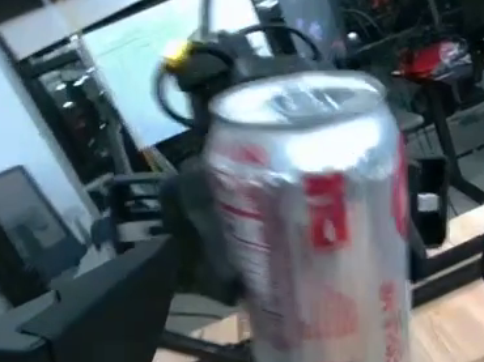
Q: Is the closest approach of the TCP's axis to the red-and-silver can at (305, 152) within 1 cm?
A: No.
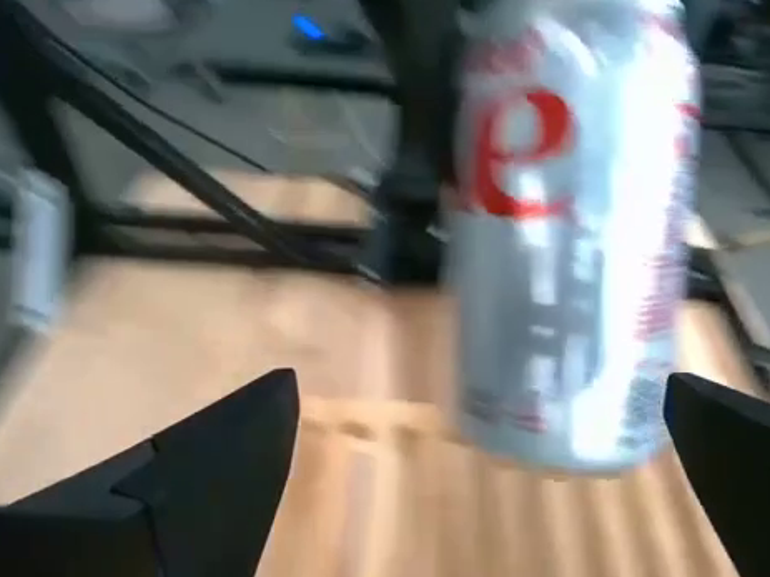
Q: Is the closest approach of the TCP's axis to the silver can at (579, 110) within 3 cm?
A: No.
